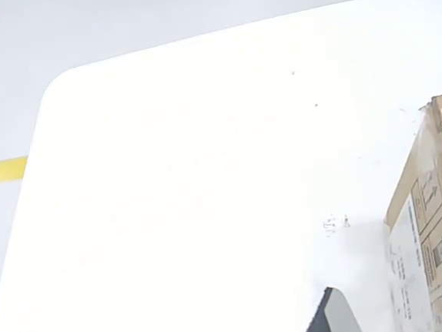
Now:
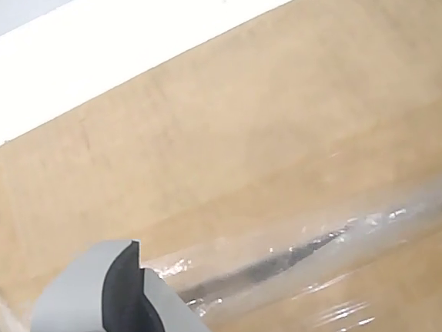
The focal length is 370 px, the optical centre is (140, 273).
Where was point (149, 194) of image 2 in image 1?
out of view
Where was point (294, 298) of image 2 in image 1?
out of view
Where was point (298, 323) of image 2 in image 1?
out of view
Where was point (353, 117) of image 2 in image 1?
out of view
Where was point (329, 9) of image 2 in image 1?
out of view
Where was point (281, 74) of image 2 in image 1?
out of view
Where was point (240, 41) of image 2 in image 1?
out of view
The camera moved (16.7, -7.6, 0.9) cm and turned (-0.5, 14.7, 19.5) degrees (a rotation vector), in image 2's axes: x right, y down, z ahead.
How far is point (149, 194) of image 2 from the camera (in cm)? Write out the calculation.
Match in image 1: out of view, so can't triangulate
Depth ~ 17.9 cm
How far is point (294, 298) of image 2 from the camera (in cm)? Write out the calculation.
Match in image 1: out of view, so can't triangulate
Depth ~ 15.6 cm
